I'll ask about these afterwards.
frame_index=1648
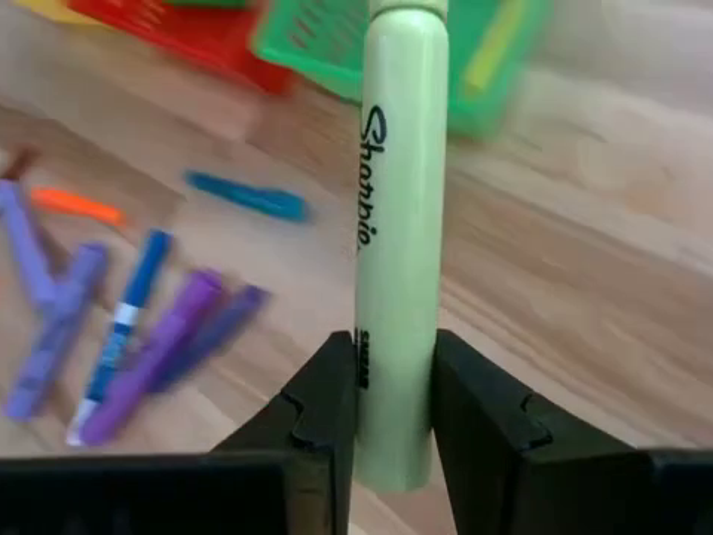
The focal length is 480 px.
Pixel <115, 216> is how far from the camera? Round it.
31 centimeters
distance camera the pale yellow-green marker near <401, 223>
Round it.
8 centimeters
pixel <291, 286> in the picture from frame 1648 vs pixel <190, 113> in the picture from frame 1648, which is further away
pixel <190, 113> in the picture from frame 1648
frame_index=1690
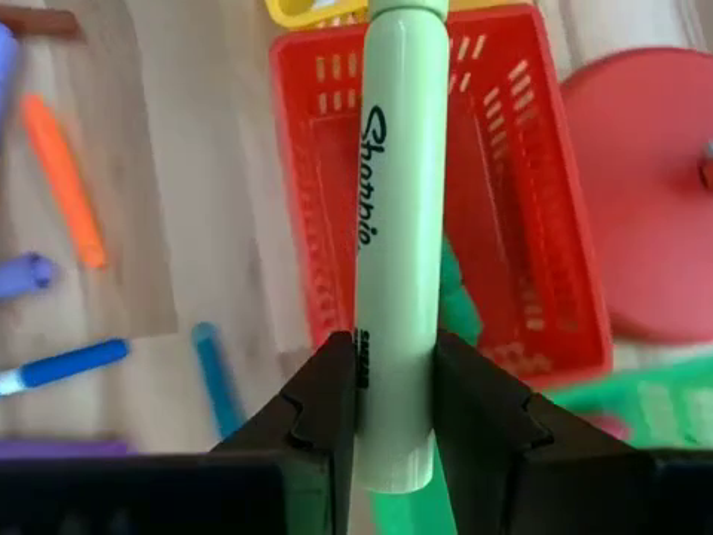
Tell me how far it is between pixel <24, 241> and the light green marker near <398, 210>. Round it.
22 centimeters
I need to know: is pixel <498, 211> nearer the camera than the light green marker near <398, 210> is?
no
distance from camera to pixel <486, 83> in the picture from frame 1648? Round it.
22 centimeters
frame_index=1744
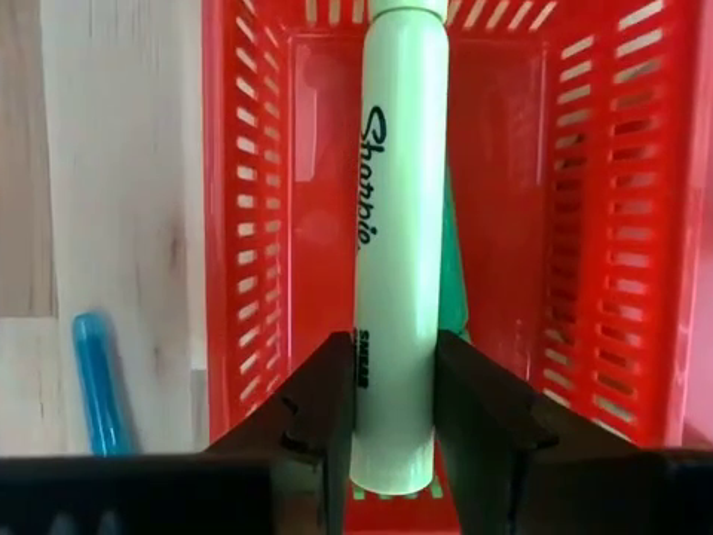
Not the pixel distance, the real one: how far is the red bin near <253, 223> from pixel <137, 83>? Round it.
7 centimeters
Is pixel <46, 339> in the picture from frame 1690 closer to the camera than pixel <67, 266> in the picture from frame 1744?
no
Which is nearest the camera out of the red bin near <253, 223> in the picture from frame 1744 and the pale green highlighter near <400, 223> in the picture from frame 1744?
the pale green highlighter
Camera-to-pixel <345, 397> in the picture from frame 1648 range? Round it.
7 centimeters
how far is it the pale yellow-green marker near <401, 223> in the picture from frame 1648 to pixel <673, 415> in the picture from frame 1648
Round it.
16 centimeters
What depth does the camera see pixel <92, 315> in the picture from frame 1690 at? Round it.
23 centimeters
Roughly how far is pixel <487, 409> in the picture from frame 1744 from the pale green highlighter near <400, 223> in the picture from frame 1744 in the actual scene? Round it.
3 centimeters
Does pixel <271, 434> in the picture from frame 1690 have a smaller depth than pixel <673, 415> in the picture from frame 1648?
yes
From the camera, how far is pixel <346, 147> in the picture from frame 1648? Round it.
25 centimeters
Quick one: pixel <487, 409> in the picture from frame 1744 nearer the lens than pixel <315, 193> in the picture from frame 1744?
yes
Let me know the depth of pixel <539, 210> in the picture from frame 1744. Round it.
16 centimeters
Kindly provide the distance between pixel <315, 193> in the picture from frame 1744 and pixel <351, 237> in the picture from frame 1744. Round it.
2 centimeters
